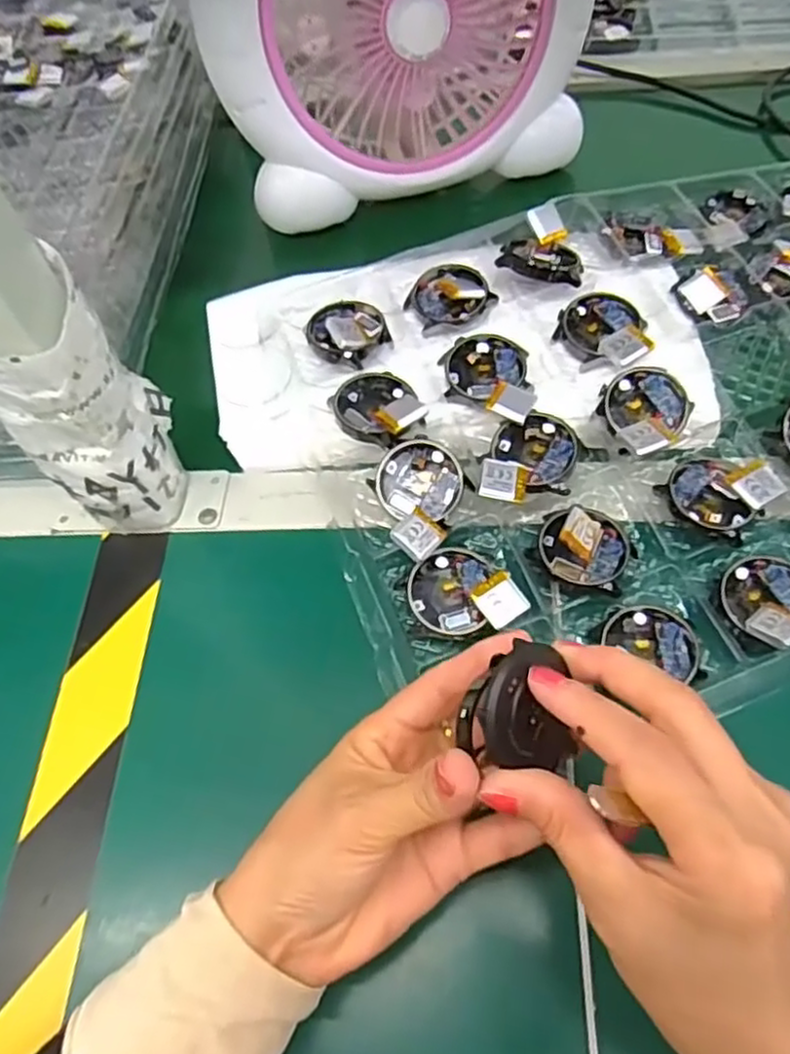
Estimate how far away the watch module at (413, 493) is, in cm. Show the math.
Endpoints: (418, 438), (418, 562)
Real size: about 6.2 cm
Apparent size = 562 - 438 = 124 px
Focal length: about 710 px
Distance = focal length * real size / apparent size = 710 * 6.2 / 124 = 35.5 cm
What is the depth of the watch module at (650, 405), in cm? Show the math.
Endpoints: (617, 376), (675, 443)
Real size: about 4.7 cm
Apparent size = sqrt((675 - 617)^2 + (443 - 376)^2) = 89 px
Distance = focal length * real size / apparent size = 710 * 4.7 / 89 = 37.5 cm
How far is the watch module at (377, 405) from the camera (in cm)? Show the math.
Endpoints: (345, 433), (406, 382)
Real size: about 4.3 cm
Apparent size = sqrt((406 - 345)^2 + (433 - 382)^2) = 80 px
Distance = focal length * real size / apparent size = 710 * 4.3 / 80 = 38.2 cm
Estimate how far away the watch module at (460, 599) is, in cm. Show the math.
Endpoints: (407, 600), (529, 601)
Real size: about 5.9 cm
Apparent size = sqrt((529 - 407)^2 + (601 - 600)^2) = 122 px
Distance = focal length * real size / apparent size = 710 * 5.9 / 122 = 34.3 cm
